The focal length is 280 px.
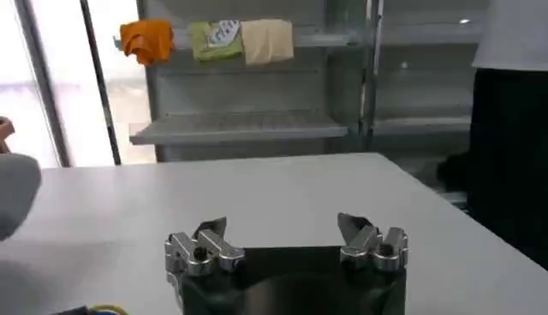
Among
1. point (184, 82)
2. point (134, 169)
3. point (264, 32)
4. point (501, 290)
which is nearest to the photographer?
point (501, 290)

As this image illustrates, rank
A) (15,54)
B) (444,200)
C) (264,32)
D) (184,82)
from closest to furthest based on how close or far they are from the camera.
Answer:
(444,200) < (264,32) < (184,82) < (15,54)

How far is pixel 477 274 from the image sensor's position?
0.957 feet

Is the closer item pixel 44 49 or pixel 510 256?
pixel 510 256

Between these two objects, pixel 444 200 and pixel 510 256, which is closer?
pixel 510 256

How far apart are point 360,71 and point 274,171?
2.224 ft

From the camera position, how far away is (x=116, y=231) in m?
0.38

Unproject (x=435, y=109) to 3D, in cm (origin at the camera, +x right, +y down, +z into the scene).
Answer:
(86.1, -28.8, 153.4)

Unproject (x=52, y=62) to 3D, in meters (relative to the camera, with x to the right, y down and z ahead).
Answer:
(-1.292, -0.574, 1.612)

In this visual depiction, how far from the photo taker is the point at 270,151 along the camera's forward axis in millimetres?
1561

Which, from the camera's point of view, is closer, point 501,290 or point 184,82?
point 501,290

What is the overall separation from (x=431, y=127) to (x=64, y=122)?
2041 millimetres

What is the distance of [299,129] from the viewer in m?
1.19

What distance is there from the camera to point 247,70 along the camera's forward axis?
4.775 feet

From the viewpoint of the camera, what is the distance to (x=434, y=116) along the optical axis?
4.544 feet

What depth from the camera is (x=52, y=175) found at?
58.1cm

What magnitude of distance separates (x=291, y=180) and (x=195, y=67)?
3.685ft

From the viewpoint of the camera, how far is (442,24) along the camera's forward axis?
57.84 inches

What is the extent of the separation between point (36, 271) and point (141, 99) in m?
1.53

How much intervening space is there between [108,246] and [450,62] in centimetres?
176.6

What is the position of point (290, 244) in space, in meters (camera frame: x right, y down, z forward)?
(0.016, 0.100, 0.349)

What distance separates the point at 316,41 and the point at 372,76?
258mm

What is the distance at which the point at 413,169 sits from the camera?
1638mm
